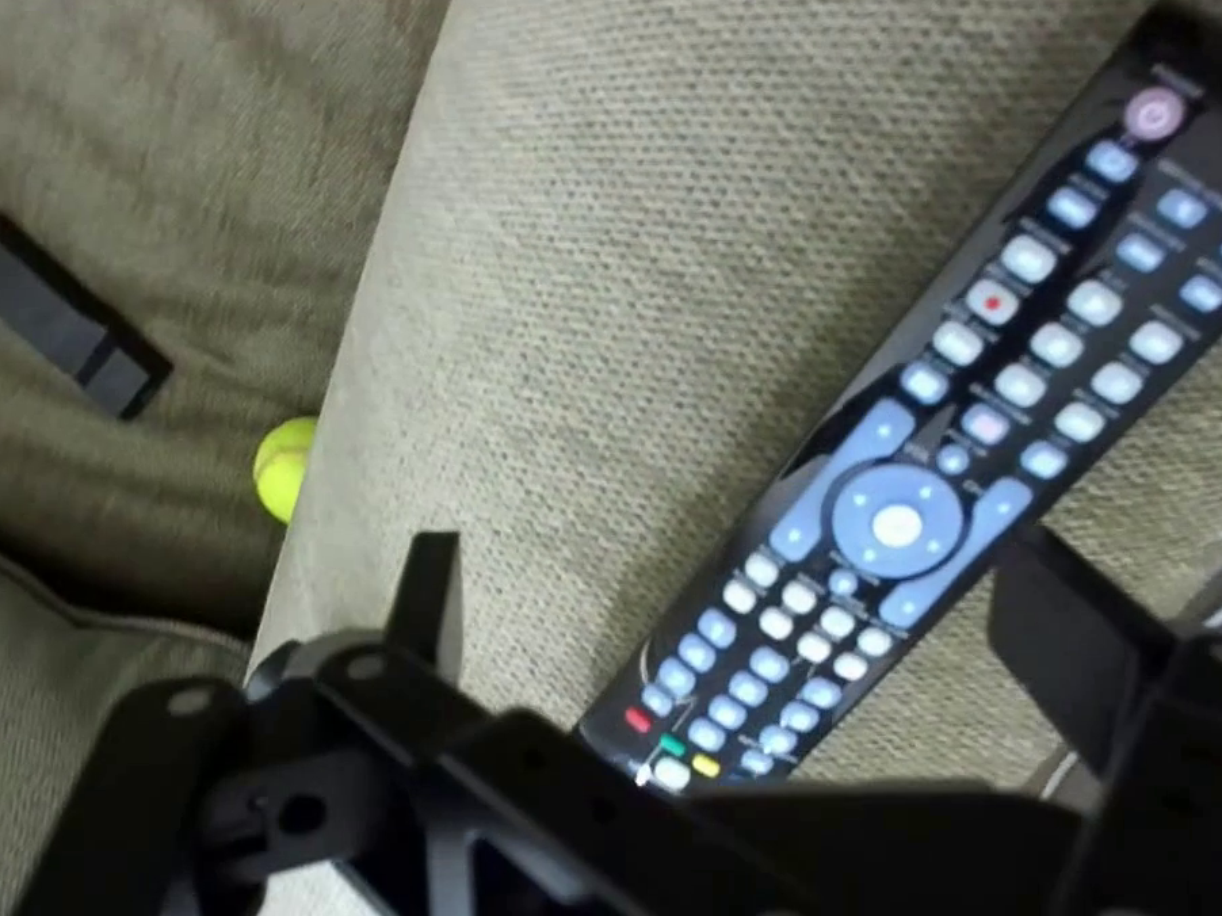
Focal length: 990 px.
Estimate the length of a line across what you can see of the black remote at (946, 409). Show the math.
True size ≈ 4.6 cm
Edge pixels: (877, 351), (1055, 499)
Size in pixels = √((1055 − 877)² + (499 − 351)²) = 231 px
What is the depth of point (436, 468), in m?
0.284
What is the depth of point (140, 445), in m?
0.575
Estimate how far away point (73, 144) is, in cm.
52.2
